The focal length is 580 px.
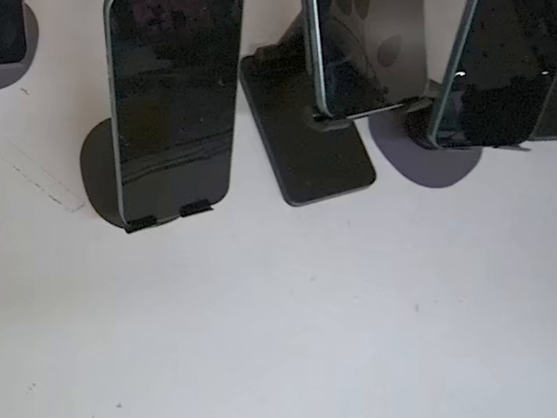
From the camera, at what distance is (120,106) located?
11.21 inches

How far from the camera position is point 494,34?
1.250 ft

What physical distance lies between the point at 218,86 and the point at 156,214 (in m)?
0.09

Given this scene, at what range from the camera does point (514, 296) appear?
46.2 centimetres

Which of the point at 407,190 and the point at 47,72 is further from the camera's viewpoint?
the point at 407,190

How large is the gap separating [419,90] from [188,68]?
155 millimetres

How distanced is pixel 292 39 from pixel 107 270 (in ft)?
0.66

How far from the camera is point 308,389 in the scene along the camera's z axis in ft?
1.29

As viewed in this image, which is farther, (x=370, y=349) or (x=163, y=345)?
(x=370, y=349)

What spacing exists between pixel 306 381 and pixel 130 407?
0.371ft

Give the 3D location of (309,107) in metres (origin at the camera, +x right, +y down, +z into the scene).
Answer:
(0.019, -0.072, 0.449)

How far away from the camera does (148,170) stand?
1.060 ft

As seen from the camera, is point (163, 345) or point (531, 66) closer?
point (163, 345)

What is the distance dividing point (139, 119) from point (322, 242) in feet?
0.58

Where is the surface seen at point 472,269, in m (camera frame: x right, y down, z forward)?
(0.125, 0.037, 0.459)

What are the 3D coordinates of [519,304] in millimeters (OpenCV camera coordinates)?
(154, 58, 461)

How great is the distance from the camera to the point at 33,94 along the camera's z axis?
0.39m

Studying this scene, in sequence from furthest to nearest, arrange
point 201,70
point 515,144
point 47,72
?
1. point 515,144
2. point 47,72
3. point 201,70

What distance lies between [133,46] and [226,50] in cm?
5.2

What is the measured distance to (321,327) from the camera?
1.338ft

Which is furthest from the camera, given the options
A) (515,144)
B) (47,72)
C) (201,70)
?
(515,144)

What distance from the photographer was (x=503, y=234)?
18.71 inches

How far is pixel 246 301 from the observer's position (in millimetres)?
395
